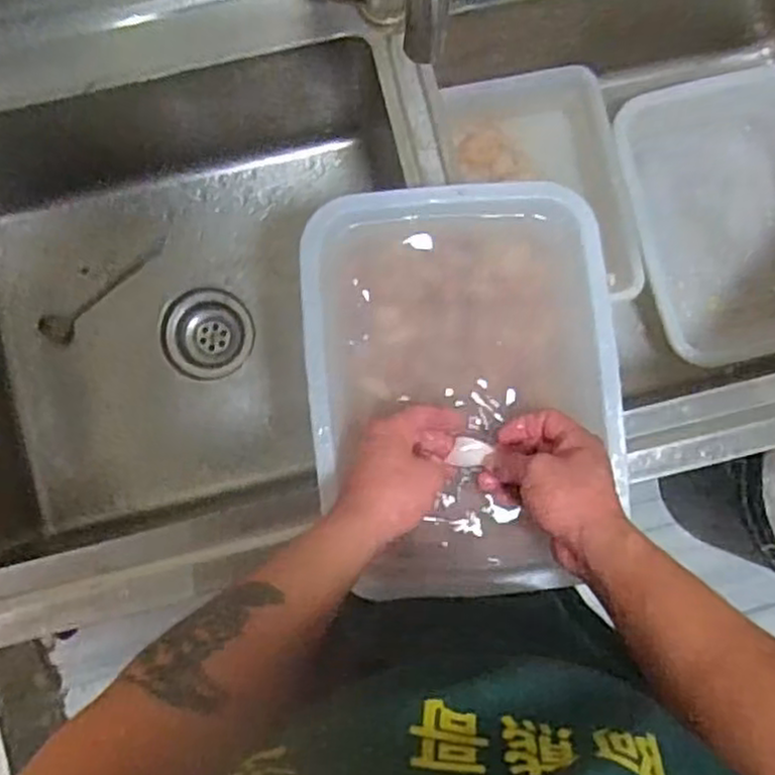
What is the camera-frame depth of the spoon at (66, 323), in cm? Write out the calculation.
Opposite edges: (37, 329), (165, 244)
Real size parallel to the image plane ≈ 19.2 cm
Apparent size = √((165 - 37)² + (329 - 244)²) = 154 px
Focal length ≈ 750 px
Distance = focal length × real size / apparent size = 750 × 19.2 / 154 = 93.5 cm
